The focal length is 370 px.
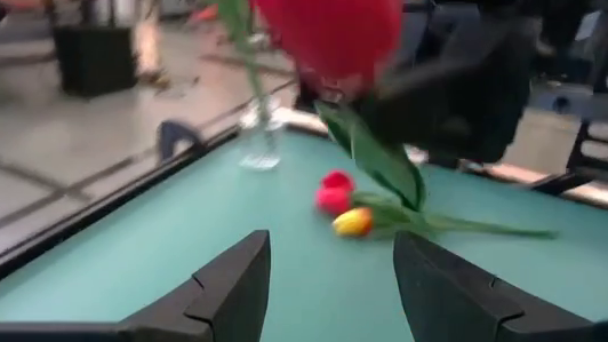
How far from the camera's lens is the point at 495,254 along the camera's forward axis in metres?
0.456

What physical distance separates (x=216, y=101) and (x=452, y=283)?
3718 millimetres

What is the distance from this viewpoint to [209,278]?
0.072 m

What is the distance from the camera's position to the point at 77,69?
3125 millimetres

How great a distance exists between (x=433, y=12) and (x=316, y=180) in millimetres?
403

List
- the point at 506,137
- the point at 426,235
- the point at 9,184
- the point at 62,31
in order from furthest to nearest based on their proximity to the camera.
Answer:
1. the point at 62,31
2. the point at 9,184
3. the point at 426,235
4. the point at 506,137

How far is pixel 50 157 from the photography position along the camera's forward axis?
88.84 inches

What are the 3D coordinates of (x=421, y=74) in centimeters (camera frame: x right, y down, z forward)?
(4.2, -3.4, 13.4)

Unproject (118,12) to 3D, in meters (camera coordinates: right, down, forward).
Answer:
(-1.977, -1.689, 3.971)

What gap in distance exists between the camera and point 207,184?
0.526 metres

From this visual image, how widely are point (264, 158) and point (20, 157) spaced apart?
2.313 m

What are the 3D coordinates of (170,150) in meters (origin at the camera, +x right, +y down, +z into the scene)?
(-0.219, -0.034, 0.611)

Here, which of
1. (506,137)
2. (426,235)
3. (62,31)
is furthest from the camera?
(62,31)

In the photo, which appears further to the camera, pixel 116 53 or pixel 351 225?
pixel 116 53

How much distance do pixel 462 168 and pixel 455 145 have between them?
1.757 ft

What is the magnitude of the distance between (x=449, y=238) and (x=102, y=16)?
13.678 ft

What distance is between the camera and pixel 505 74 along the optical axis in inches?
5.63

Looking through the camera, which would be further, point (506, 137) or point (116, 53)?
point (116, 53)

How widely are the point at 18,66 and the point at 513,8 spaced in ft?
14.000

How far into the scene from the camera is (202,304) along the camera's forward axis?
0.061 meters

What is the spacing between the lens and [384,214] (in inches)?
18.93

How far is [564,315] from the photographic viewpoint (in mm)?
60

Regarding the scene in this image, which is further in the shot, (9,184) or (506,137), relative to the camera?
(9,184)
